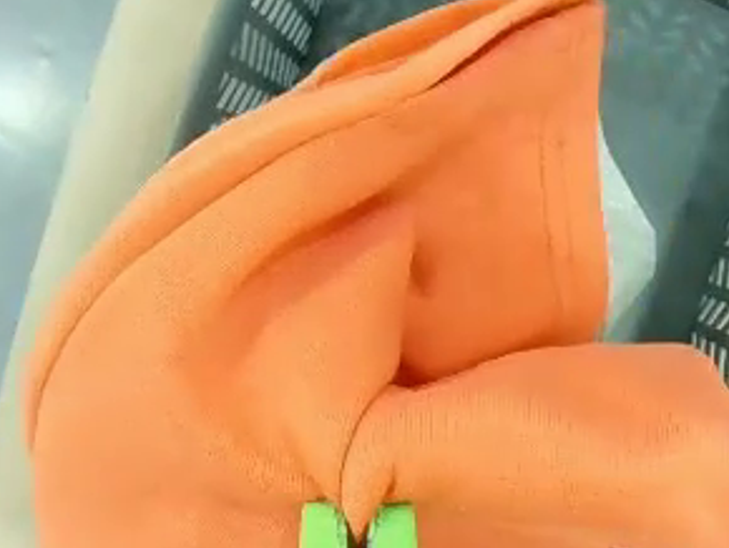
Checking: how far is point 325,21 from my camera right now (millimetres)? 391 mm
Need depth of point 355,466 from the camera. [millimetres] 143 mm
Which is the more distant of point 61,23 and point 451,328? point 61,23
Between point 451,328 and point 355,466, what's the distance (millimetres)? 34 mm
